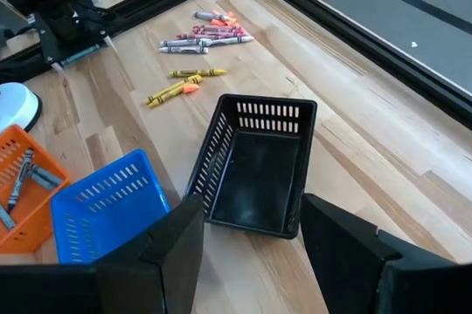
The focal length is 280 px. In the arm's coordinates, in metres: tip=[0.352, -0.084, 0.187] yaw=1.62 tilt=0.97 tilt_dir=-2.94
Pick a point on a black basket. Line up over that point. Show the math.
Black basket: at (250, 171)
Where the gripper would land: (284, 289)
Error right in the image ≈ -0.027 m
Error up in the image ≈ 0.129 m
Image right, in the arm's axes = (cos(yaw), sin(yaw)) = (cos(1.62), sin(1.62)) = (-0.049, 0.999)
Image up, in the arm's axes = (-sin(yaw), cos(yaw)) = (-0.999, -0.049)
Move = error right × image right + error up × image up = -0.027 × (-0.049, 0.999) + 0.129 × (-0.999, -0.049) = (-0.128, -0.033) m
New position = tip + move = (0.352, -0.084) + (-0.128, -0.033) = (0.224, -0.117) m
Length of the move = √((-0.128)² + (-0.033)²) = 0.132 m
Lined up before the move (within 0.02 m)? 0.132 ≥ 0.02, so no
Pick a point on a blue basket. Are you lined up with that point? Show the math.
Blue basket: at (106, 208)
Where the gripper would land: (284, 289)
Error right in the image ≈ -0.206 m
Error up in the image ≈ 0.094 m
Image right, in the arm's axes = (cos(yaw), sin(yaw)) = (cos(1.62), sin(1.62)) = (-0.049, 0.999)
Image up, in the arm's axes = (-sin(yaw), cos(yaw)) = (-0.999, -0.049)
Move = error right × image right + error up × image up = -0.206 × (-0.049, 0.999) + 0.094 × (-0.999, -0.049) = (-0.084, -0.210) m
New position = tip + move = (0.352, -0.084) + (-0.084, -0.210) = (0.268, -0.294) m
Length of the move = √((-0.084)² + (-0.210)²) = 0.226 m
Lined up (within 0.02 m)? 0.226 ≥ 0.02, so no
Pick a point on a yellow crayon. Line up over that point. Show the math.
Yellow crayon: at (212, 72)
Where the gripper would land: (284, 289)
Error right in the image ≈ -0.076 m
Error up in the image ≈ 0.306 m
Image right, in the arm's axes = (cos(yaw), sin(yaw)) = (cos(1.62), sin(1.62)) = (-0.049, 0.999)
Image up, in the arm's axes = (-sin(yaw), cos(yaw)) = (-0.999, -0.049)
Move = error right × image right + error up × image up = -0.076 × (-0.049, 0.999) + 0.306 × (-0.999, -0.049) = (-0.302, -0.091) m
New position = tip + move = (0.352, -0.084) + (-0.302, -0.091) = (0.050, -0.175) m
Length of the move = √((-0.302)² + (-0.091)²) = 0.315 m
Lined up before the move (within 0.02 m)? 0.315 ≥ 0.02, so no
